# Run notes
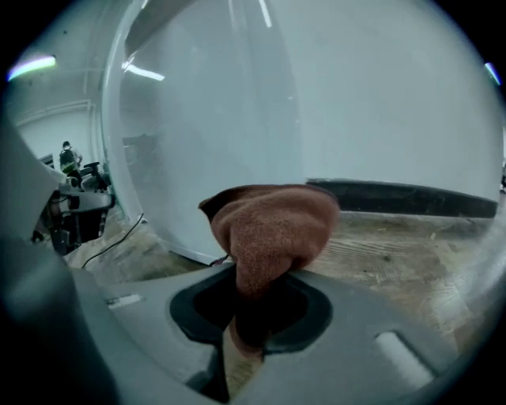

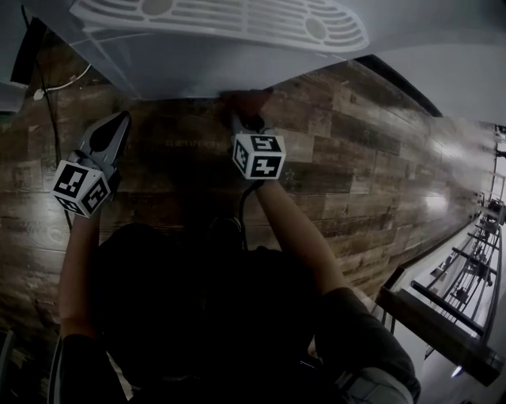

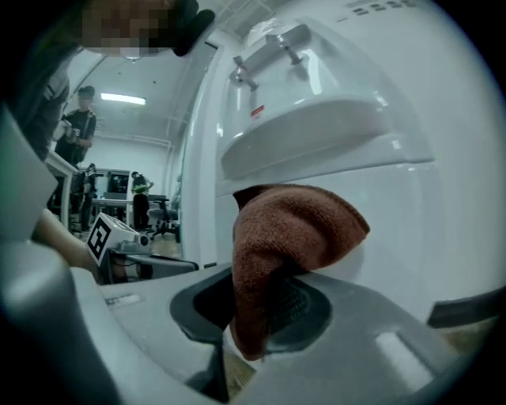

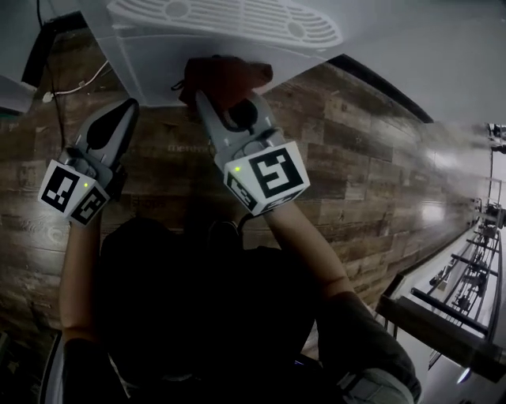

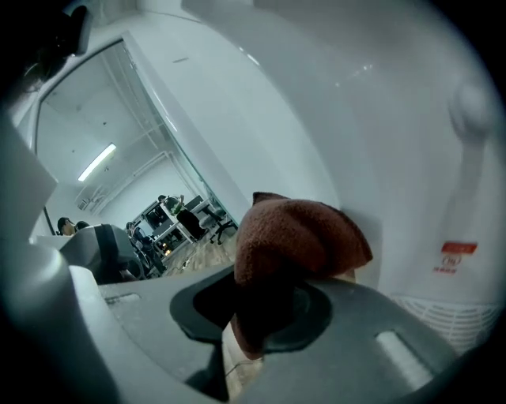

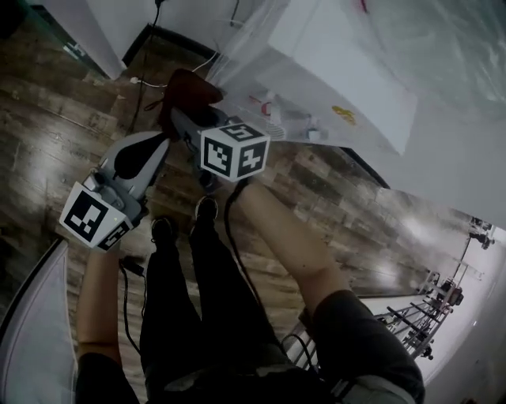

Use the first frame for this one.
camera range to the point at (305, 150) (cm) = 30.3
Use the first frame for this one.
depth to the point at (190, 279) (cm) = 6.1
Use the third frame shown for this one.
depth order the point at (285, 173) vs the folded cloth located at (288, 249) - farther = point at (285, 173)
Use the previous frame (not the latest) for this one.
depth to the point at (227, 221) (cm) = 222.2
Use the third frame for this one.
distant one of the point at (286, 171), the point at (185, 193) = point at (185, 193)
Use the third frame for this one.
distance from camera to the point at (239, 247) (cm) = 7.8
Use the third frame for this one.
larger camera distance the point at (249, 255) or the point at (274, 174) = point at (274, 174)
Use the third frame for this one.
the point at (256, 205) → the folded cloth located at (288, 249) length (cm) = 4.0
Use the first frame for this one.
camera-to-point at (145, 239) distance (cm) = 31.0
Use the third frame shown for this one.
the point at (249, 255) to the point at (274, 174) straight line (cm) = 8.7
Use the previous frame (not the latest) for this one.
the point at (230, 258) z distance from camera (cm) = 137.3
